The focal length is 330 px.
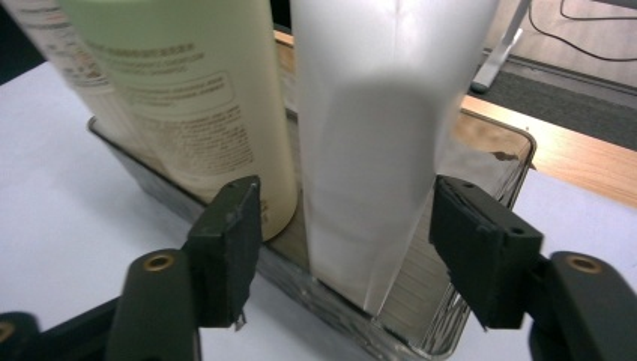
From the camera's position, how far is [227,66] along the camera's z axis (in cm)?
12.9

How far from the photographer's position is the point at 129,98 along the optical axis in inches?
5.35

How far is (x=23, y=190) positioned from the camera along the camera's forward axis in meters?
0.29

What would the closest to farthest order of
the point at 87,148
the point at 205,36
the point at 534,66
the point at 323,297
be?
the point at 205,36, the point at 323,297, the point at 87,148, the point at 534,66

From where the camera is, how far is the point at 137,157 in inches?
8.66

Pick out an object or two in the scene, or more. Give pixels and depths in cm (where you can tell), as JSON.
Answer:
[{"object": "green bottle", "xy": [196, 91], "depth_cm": 13.0}, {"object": "white bottle", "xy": [376, 151]}]

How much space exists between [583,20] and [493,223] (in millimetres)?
2086

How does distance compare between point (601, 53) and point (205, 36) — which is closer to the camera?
point (205, 36)

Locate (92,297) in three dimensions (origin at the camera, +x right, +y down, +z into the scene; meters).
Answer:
(-0.161, 0.083, 0.231)

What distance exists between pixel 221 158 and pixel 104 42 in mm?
67

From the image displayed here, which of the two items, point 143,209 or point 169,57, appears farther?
point 143,209

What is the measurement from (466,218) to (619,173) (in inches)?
12.59

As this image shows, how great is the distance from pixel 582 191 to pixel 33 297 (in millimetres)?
428

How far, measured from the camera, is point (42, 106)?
35.9cm

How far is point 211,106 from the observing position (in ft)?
0.45

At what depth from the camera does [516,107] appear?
123.3cm

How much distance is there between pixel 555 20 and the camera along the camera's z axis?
61.69 inches

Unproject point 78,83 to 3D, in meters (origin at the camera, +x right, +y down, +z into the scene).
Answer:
(-0.129, -0.053, 0.175)
